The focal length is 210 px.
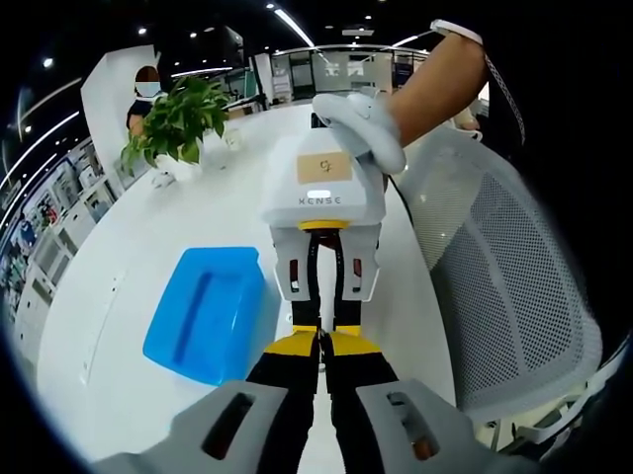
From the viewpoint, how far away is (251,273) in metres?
0.23

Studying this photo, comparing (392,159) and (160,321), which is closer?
(392,159)

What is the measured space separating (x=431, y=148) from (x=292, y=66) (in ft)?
22.22

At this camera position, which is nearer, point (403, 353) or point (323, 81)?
point (403, 353)

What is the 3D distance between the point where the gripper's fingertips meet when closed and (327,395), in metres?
0.11

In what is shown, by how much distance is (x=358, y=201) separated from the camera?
91 millimetres

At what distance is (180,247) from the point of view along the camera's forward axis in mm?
342

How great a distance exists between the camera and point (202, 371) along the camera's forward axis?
17.6 centimetres

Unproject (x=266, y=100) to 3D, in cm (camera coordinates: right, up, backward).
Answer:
(-48.0, 120.5, -149.7)

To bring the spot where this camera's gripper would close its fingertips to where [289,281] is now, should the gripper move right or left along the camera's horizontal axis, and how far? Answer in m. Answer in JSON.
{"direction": "left", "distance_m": 0.029}

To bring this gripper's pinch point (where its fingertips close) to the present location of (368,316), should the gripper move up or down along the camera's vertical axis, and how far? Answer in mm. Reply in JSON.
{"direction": "down", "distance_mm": 32}

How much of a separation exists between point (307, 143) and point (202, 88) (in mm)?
639

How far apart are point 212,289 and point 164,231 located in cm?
25.8

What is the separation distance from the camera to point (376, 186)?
109 mm

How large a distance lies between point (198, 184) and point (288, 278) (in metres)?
0.55

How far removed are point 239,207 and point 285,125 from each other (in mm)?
692

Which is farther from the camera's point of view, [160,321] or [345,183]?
[160,321]

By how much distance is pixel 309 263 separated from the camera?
163 millimetres

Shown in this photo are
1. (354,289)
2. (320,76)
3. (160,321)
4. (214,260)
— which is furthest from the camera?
(320,76)

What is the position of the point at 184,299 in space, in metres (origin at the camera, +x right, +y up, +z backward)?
(-0.188, -0.085, -0.233)

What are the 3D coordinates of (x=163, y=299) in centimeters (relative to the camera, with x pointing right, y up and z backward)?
(-19.6, -7.7, -19.7)

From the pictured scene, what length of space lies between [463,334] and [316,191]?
247 millimetres

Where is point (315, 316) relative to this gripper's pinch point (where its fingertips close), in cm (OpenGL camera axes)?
(-0.9, -0.6, -4.6)

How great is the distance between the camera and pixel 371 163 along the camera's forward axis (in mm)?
106

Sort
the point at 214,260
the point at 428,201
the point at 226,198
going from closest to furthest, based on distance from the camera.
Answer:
the point at 214,260 → the point at 428,201 → the point at 226,198

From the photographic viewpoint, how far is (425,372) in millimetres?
164

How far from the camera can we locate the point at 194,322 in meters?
0.23
